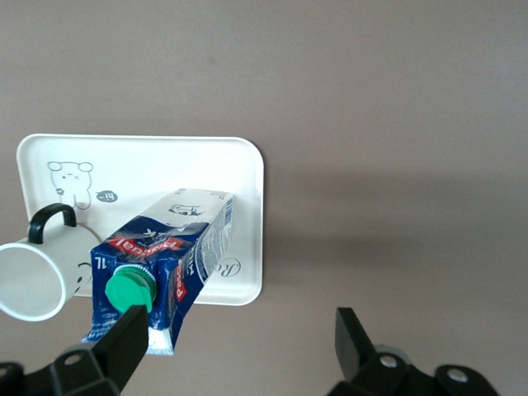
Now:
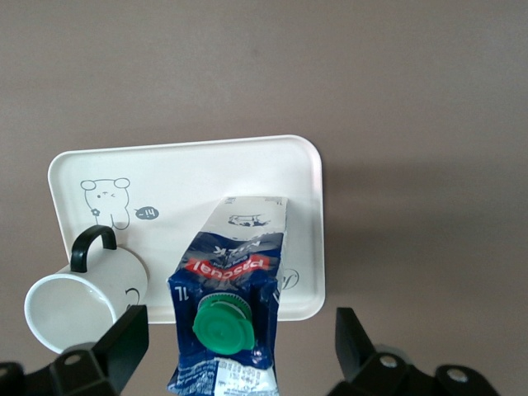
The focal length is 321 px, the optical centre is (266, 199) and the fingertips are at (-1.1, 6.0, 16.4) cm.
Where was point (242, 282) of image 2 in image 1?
[151, 258]
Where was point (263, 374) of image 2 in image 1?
[159, 334]
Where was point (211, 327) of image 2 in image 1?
[119, 291]
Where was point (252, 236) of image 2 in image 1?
[183, 223]
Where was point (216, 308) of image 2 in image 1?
[124, 277]
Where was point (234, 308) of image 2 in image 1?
[139, 277]
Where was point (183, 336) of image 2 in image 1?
[98, 297]
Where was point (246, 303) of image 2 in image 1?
[151, 275]
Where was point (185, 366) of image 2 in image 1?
[97, 322]
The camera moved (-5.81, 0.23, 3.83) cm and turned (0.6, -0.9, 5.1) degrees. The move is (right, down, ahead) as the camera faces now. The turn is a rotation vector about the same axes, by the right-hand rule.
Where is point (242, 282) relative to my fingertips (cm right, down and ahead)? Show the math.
Same point in image 1: (151, 258)
Lens distortion: small
Corrected for the turn = (151, 258) rotated by (-0.6, 0.9, -5.1) degrees = (162, 271)
Shift in x = 162 - 242 = -80 px
Pixels from centre = 162 - 266 = -104 px
Depth = (focal length · move right - pixels from centre · move ahead) / shift = (321 · (-5.81) - (-104) · 3.83) / (-80) = (-1865.01 - (-398.32)) / (-80) = -1466.69 / (-80) = 18.3 cm
Right of the camera = (x - centre x) · depth / focal length = (242 - 266) · 18.3 / 321 = -1.4 cm
Down from the camera = (y - centre y) · depth / focal length = (282 - 199) · 18.3 / 321 = 4.7 cm
From the fingertips = (right, down, depth) - fingertips = (-1.4, 4.7, 18.3) - (-1.1, 6.0, 16.4) = (-0.3, -1.3, 1.9) cm
Is that point where the fingertips would close? no
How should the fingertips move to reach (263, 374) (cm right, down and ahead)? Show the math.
Same point in image 1: (159, 334)
Lens distortion: small
Corrected for the turn = (159, 334) rotated by (-0.6, 0.9, -5.1) degrees = (177, 346)
Shift in x = 177 - 263 = -86 px
Pixels from centre = 177 - 266 = -89 px
Depth = (focal length · move right - pixels from centre · move ahead) / shift = (321 · (-5.81) - (-89) · 3.83) / (-86) = (-1865.01 - (-340.87)) / (-86) = -1524.14 / (-86) = 17.7 cm
Right of the camera = (x - centre x) · depth / focal length = (263 - 266) · 17.7 / 321 = -0.2 cm
Down from the camera = (y - centre y) · depth / focal length = (374 - 199) · 17.7 / 321 = 9.6 cm
From the fingertips = (right, down, depth) - fingertips = (-0.2, 9.6, 17.7) - (-1.1, 6.0, 16.4) = (0.9, 3.6, 1.3) cm
Is that point where the fingertips would close? no
